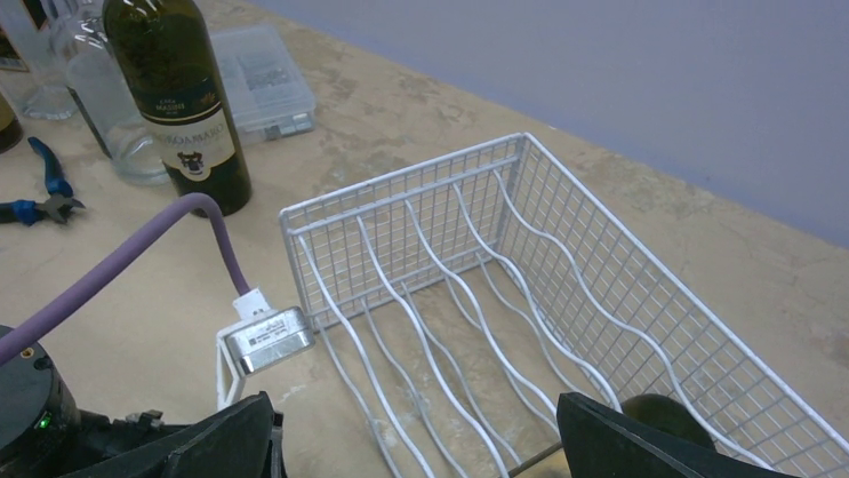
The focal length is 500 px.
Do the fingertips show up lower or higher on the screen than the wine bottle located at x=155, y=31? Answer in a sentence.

The fingertips are lower in the camera image.

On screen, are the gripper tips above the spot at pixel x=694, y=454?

Yes.

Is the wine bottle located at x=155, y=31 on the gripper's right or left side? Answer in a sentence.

The side of the gripper that the wine bottle located at x=155, y=31 is on is the left.

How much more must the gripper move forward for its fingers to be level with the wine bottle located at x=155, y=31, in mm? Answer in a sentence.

Counting only the direction the gripper points, the wine bottle located at x=155, y=31 is ahead of the jaw tips by 317mm.

